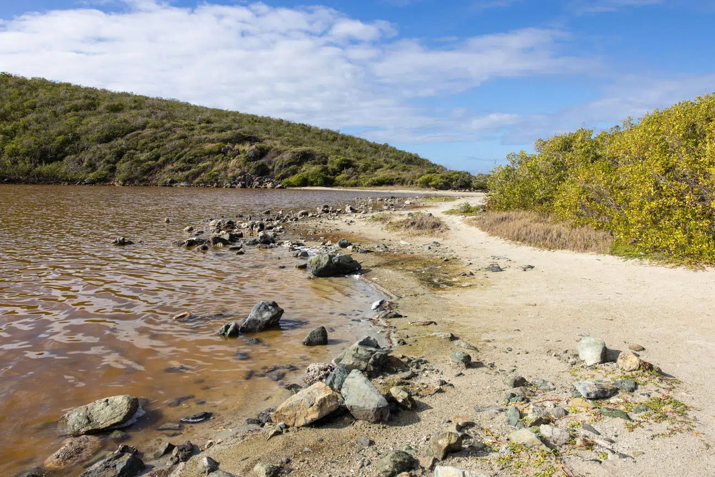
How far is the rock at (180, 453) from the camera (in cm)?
398.2
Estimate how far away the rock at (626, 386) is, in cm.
464.1
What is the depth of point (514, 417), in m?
4.160
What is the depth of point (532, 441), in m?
3.754
